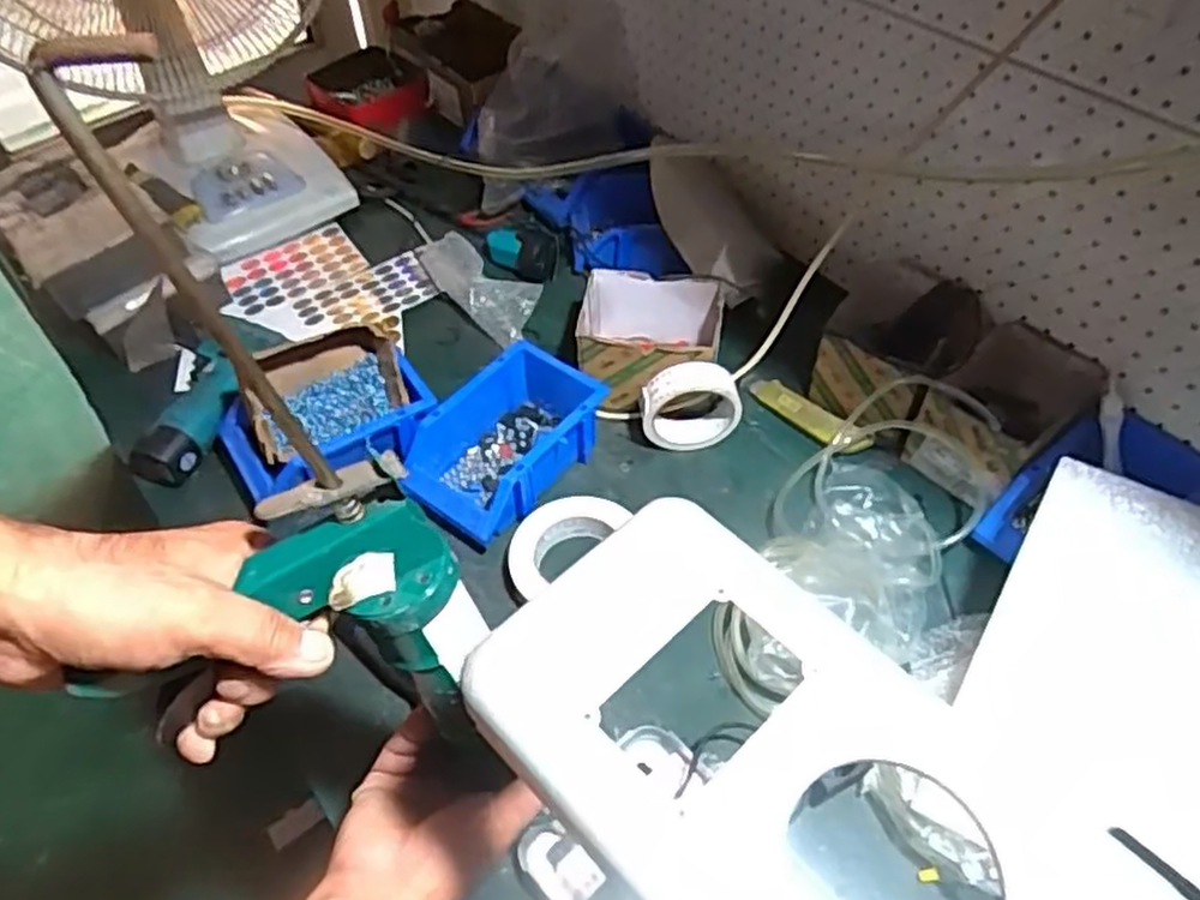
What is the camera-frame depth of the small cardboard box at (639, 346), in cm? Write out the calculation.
Edge pixels: (575, 338), (719, 338)
Actual size across the view: about 14.7 cm
Size in the image = 719 - 575 = 144 px
Focal length: about 830 px
Distance from the camera = focal length * actual size / size in the image = 830 * 14.7 / 144 = 84.7 cm
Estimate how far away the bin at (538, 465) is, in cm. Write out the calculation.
Edge pixels: (427, 510), (579, 371)
Actual size across the view: about 19.7 cm
Size in the image = sqrt((579 - 427)^2 + (510 - 371)^2) = 206 px
Distance from the camera = focal length * actual size / size in the image = 830 * 19.7 / 206 = 79.4 cm
